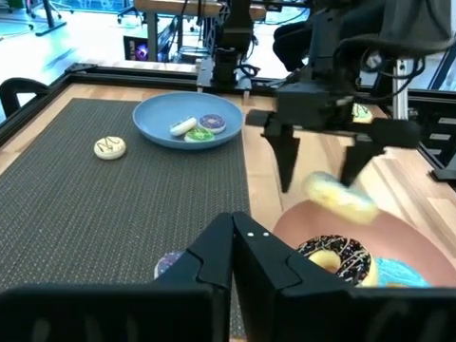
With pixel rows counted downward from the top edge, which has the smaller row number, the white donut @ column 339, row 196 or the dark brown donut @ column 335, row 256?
the white donut
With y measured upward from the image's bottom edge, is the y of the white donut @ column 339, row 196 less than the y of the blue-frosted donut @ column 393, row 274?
no
